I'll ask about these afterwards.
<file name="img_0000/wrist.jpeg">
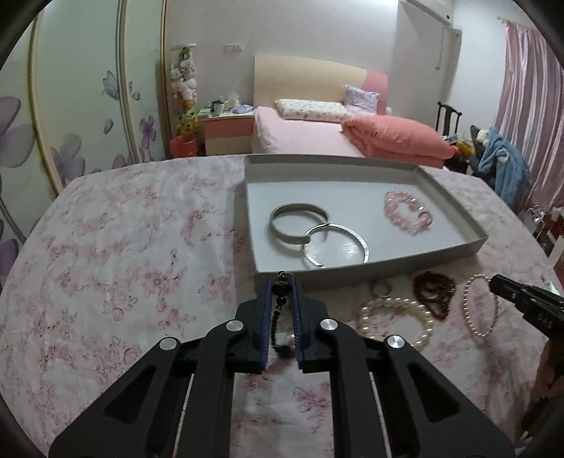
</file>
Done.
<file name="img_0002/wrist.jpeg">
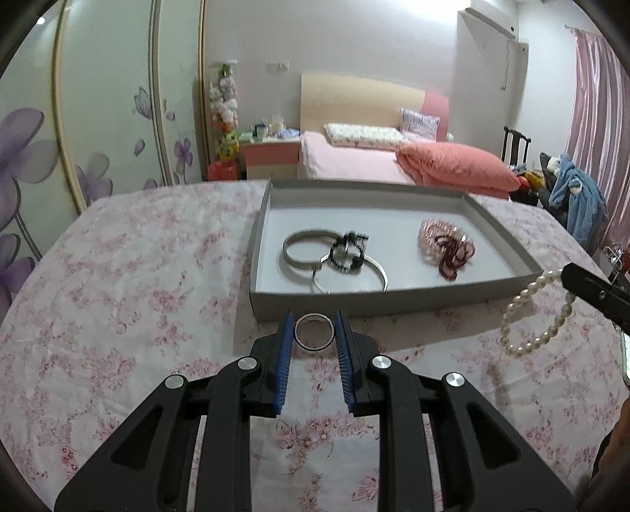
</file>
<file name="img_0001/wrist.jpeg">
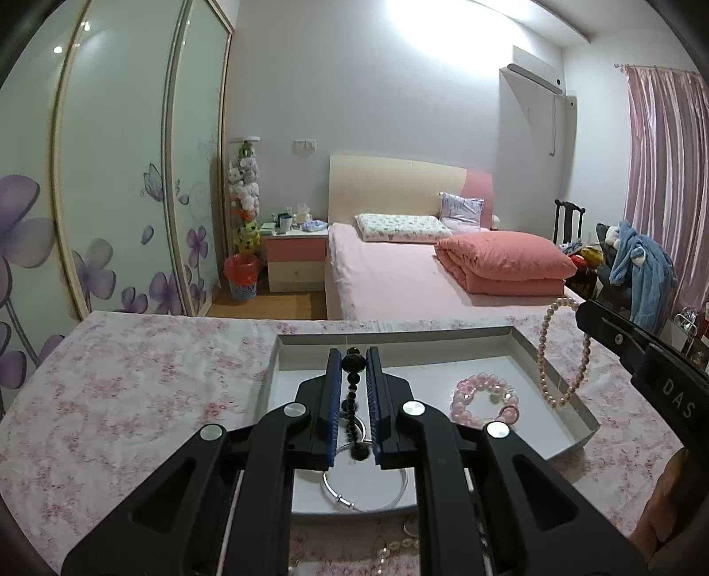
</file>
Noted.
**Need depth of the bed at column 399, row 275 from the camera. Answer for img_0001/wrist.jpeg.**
136.8 cm or so.

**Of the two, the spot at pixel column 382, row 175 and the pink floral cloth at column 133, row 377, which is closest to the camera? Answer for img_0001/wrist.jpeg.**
Going with the pink floral cloth at column 133, row 377.

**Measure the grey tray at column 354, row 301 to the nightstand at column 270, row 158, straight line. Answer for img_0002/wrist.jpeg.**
Just about 191.7 cm.

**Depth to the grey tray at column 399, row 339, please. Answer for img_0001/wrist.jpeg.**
33.3 cm from the camera.

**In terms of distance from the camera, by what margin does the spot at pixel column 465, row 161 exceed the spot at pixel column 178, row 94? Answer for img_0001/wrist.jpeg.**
114.8 cm farther.

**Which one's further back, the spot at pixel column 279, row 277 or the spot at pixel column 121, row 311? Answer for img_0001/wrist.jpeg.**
My answer is the spot at pixel column 279, row 277.

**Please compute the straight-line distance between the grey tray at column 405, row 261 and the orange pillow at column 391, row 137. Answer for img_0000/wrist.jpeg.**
That's roughly 119.4 cm.

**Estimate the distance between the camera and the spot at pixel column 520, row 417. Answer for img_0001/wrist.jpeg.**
The camera is 23.8 cm from the spot at pixel column 520, row 417.

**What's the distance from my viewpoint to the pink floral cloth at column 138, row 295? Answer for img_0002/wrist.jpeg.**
It's about 19.4 cm away.

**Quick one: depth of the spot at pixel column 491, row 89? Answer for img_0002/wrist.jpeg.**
Around 174.2 cm.

